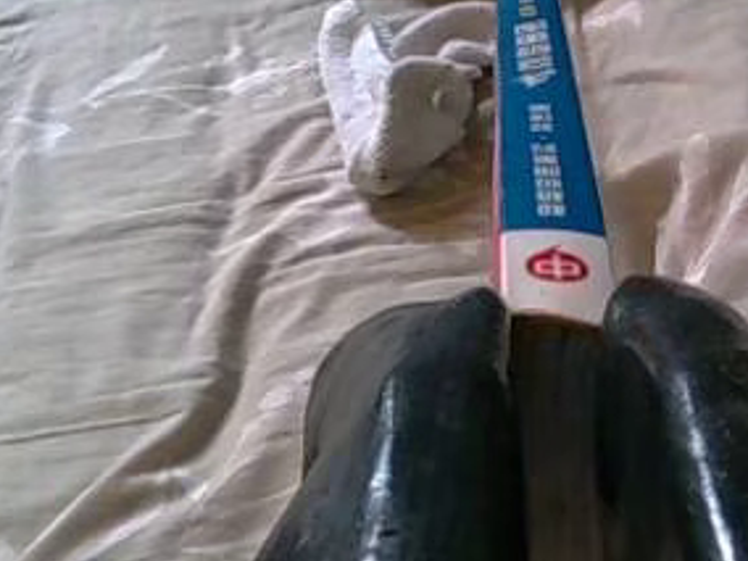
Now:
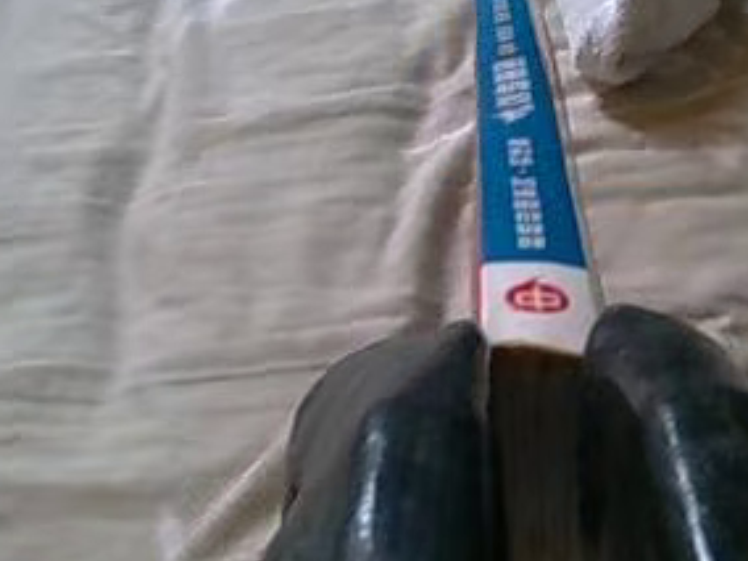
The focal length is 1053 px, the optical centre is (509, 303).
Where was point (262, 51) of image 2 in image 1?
[88, 176]
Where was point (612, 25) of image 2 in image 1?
[374, 148]
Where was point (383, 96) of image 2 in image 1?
[193, 210]
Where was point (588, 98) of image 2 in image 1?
[358, 207]
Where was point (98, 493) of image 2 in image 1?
out of view
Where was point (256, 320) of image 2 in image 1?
[82, 389]
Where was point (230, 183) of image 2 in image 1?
[59, 283]
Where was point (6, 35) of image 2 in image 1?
out of view
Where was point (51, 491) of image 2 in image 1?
out of view
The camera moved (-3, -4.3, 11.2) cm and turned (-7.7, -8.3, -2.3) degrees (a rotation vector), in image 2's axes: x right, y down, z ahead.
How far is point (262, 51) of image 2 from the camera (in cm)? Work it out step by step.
In image 1: (88, 176)
Lens distortion: small
Without the rotation = (88, 176) rotated by (7.7, 8.3, 2.3) degrees = (256, 25)
Disparity in y = 25 − 51 = -26 px
Pixels from centre = 25 − 303 = -278 px
Depth = (focal length × move down − pixels from centre × move ahead) ÷ disparity = (1053 × (-4.3) − (-278) × 11.2) ÷ (-26) = (-4527.9 − (-3113.6)) ÷ (-26) = -1414.3 ÷ (-26) = 54.4 cm
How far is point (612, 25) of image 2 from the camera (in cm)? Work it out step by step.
In image 1: (374, 148)
Lens distortion: small
Without the rotation = (374, 148) rotated by (7.7, 8.3, 2.3) degrees = (535, -1)
Disparity in x = 535 − 612 = -77 px
Pixels from centre = 535 − 509 = 26 px
Depth = (focal length × move right − pixels from centre × move ahead) ÷ disparity = (1053 × (-3) − 26 × 11.2) ÷ (-77) = (-3159 − 291.2) ÷ (-77) = -3450.2 ÷ (-77) = 44.8 cm
